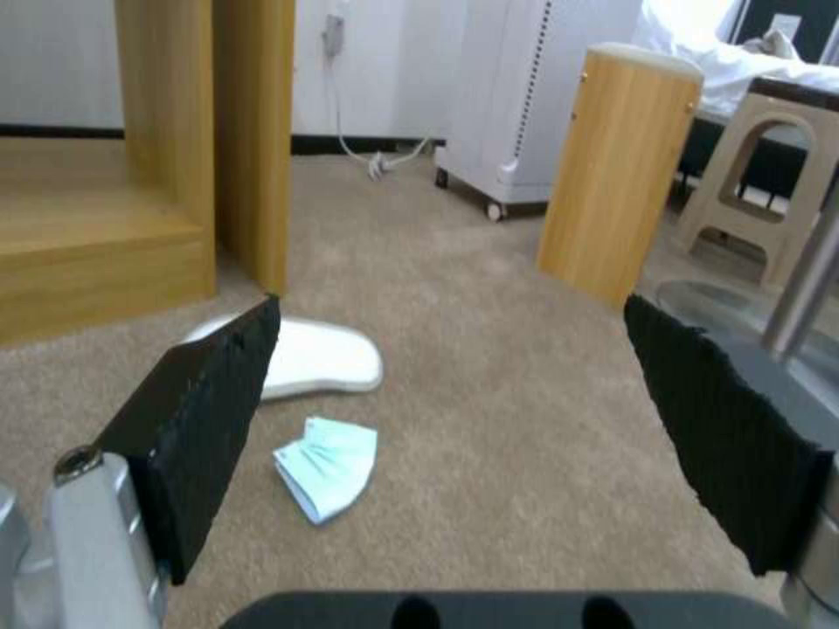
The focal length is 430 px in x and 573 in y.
the light-blue face mask measured width - 0.11 m
the light-blue face mask depth value - 0.48 m
